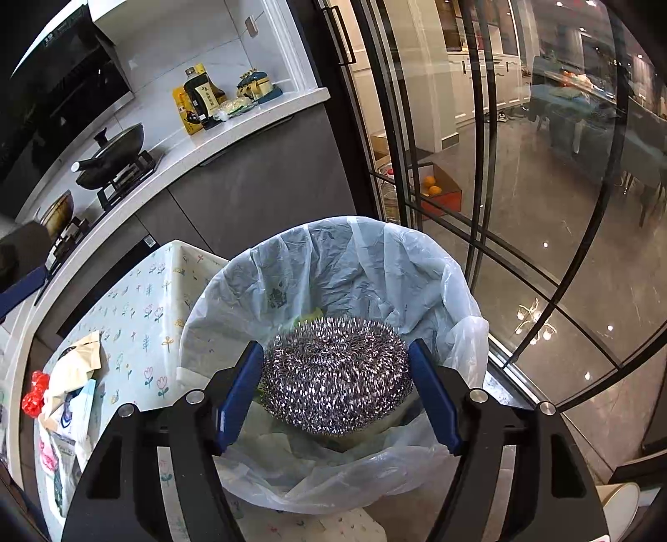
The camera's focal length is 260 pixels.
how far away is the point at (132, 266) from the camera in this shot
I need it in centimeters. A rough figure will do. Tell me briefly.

The point at (132, 266) is at a depth of 60 centimeters.

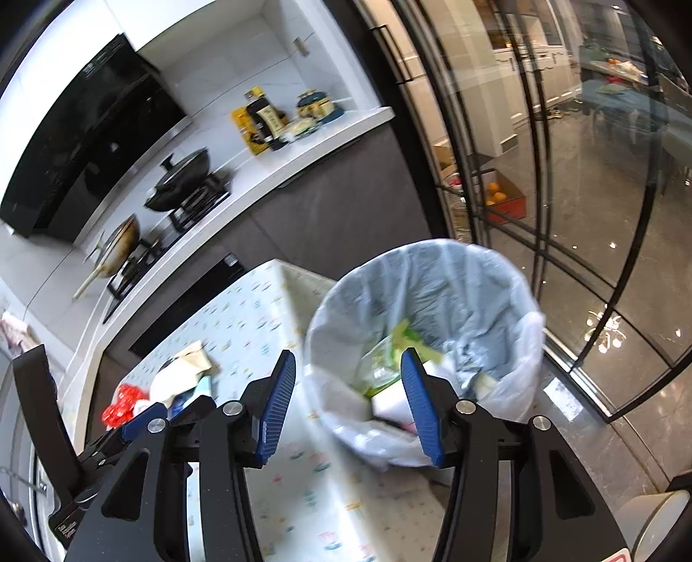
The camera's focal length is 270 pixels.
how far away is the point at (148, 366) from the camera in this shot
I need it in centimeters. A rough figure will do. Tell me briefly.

The point at (148, 366) is at a depth of 47 centimeters.

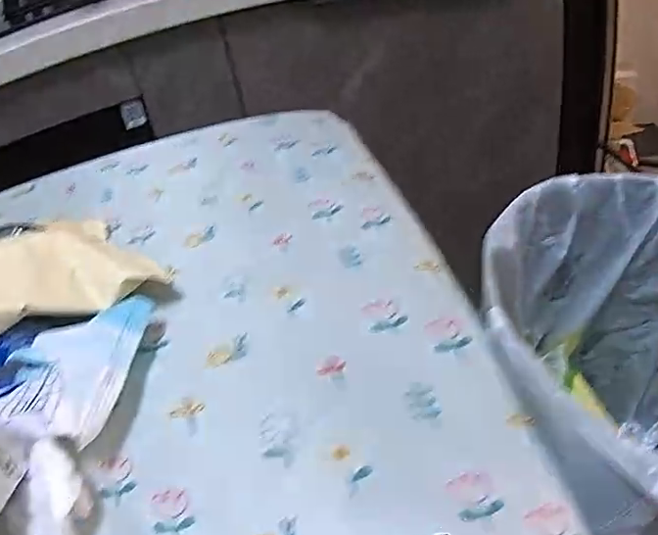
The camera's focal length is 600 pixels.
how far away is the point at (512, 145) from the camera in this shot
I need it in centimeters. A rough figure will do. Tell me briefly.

The point at (512, 145) is at a depth of 94 centimeters.

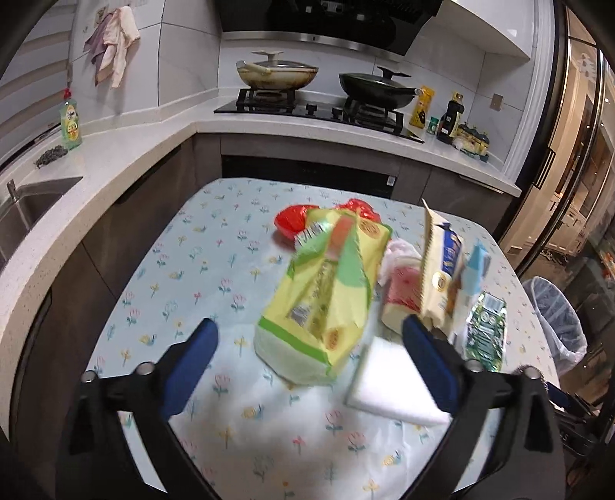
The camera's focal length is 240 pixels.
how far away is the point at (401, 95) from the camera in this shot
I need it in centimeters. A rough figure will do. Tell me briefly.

The point at (401, 95) is at a depth of 68 centimeters.

